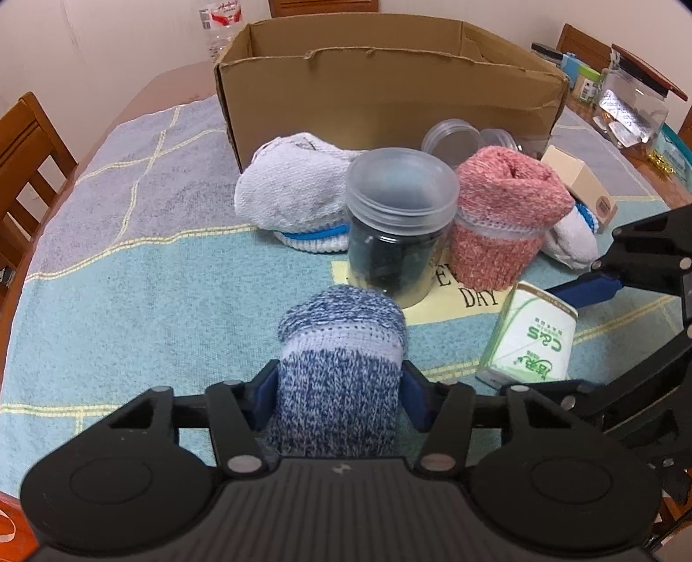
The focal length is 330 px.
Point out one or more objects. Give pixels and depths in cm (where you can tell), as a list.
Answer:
- tablecloth [125, 279]: 19.5 cm
- open cardboard box [388, 95]: 20.7 cm
- blue band [316, 234]
- blue rolled sock [341, 362]: 12.0 cm

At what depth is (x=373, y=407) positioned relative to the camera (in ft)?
0.379

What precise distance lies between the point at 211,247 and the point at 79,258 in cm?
13.4

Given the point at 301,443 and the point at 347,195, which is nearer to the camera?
the point at 301,443

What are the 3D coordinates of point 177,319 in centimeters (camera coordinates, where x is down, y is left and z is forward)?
(2.3, 10.1, 17.7)

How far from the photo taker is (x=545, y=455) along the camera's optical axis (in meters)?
0.053

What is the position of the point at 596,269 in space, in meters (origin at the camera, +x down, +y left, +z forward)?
(-0.007, -0.138, 0.142)

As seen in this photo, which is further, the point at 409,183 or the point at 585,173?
the point at 585,173

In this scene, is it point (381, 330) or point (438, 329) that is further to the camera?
point (438, 329)

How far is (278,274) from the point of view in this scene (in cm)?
19.9

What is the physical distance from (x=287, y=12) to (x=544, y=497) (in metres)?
1.239

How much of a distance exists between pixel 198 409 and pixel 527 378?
14.2cm

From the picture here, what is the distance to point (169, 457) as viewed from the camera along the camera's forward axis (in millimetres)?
55

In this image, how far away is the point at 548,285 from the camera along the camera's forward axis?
19.3 centimetres

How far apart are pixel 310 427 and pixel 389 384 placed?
1.34 inches

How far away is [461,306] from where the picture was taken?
184mm

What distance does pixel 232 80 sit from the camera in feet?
0.598

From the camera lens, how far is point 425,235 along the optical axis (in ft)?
0.454
